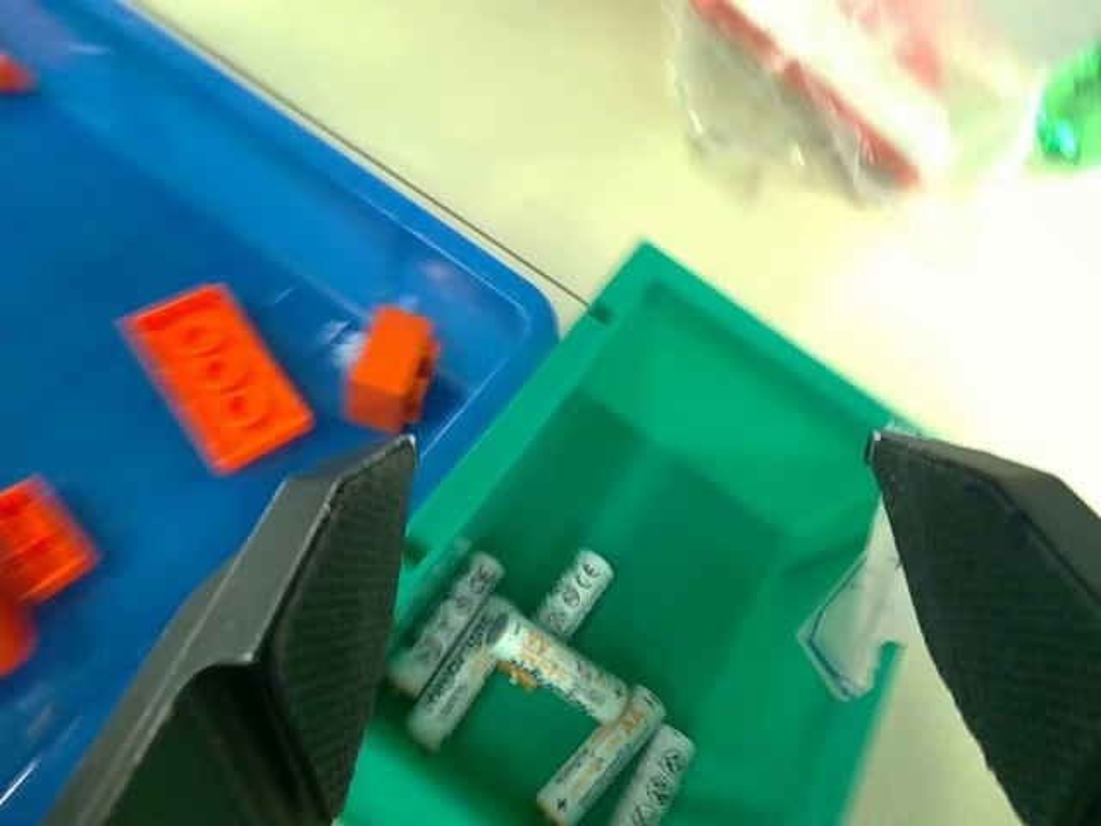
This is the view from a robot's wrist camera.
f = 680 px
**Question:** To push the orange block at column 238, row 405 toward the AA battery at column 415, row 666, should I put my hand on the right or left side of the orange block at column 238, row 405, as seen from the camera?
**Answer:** Left.

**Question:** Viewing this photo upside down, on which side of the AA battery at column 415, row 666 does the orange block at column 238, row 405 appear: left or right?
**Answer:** Right.

